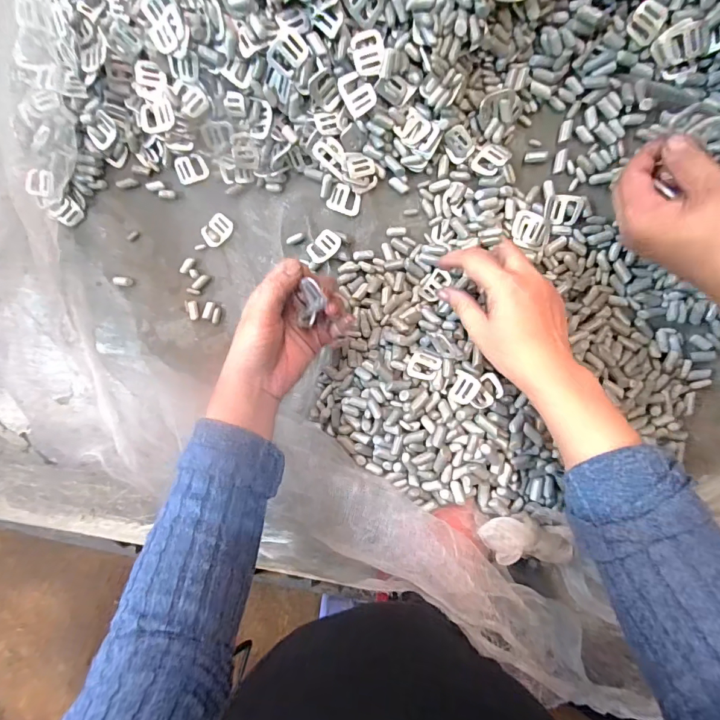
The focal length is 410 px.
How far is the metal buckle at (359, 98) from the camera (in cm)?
35.5
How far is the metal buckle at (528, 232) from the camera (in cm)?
38.8
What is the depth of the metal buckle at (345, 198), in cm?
40.7
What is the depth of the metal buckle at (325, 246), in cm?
40.8
